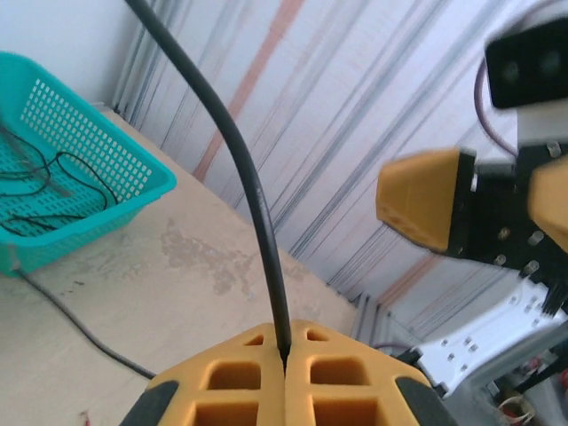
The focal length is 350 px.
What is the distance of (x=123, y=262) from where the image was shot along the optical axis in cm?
50.1

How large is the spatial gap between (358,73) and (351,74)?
15 millimetres

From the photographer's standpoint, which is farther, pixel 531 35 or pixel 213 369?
pixel 531 35

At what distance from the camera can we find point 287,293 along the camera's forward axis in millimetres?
646

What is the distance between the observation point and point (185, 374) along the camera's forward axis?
0.216 feet

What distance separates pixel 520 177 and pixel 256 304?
46.9 centimetres

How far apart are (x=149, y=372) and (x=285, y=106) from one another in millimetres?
539

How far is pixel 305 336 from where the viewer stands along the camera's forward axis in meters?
0.082

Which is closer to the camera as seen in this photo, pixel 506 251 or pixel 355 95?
pixel 506 251

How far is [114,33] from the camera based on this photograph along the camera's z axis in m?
0.769

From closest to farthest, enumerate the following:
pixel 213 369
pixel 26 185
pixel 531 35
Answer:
pixel 213 369
pixel 531 35
pixel 26 185

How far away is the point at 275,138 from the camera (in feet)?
2.449

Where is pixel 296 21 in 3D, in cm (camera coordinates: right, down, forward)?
(3.1, -36.1, 65.7)

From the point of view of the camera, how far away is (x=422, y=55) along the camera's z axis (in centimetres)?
60.5

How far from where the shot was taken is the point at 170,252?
1.853 ft

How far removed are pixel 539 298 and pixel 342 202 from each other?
384 millimetres

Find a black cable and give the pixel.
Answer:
[257, 204]

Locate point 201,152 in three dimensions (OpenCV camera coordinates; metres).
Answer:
(-0.189, -0.139, 0.821)
